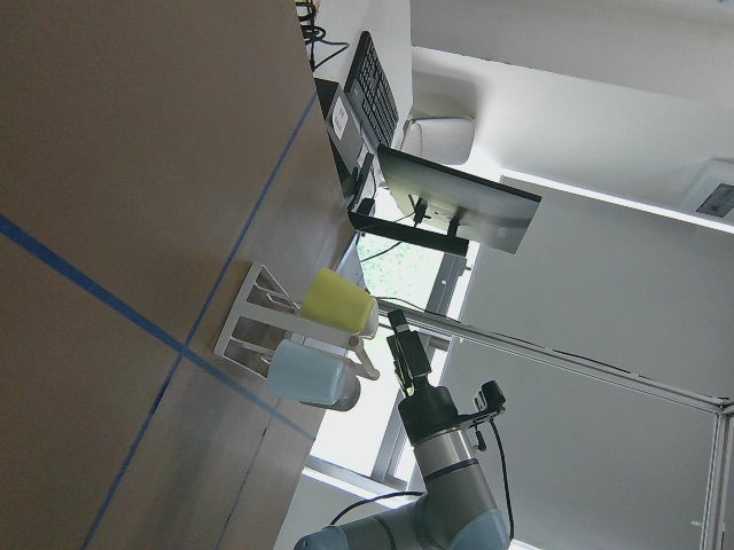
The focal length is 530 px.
camera distance the spot at pixel (556, 42) minus the spot at pixel (271, 61) (m):
1.54
camera distance the spot at pixel (482, 71) minus the spot at pixel (543, 350) (m):
0.90
camera distance the spot at pixel (618, 378) minus the spot at pixel (514, 193) (m):
0.35
point-to-point distance the spot at pixel (618, 378)–the spot at pixel (70, 105) (m):
1.29
sensor-to-spot at pixel (70, 105) distance (m):
0.37
distance from the spot at pixel (482, 71) to the spot at pixel (556, 42) (m):
0.31
the spot at pixel (514, 193) / the spot at pixel (271, 61) distance (m):
0.52
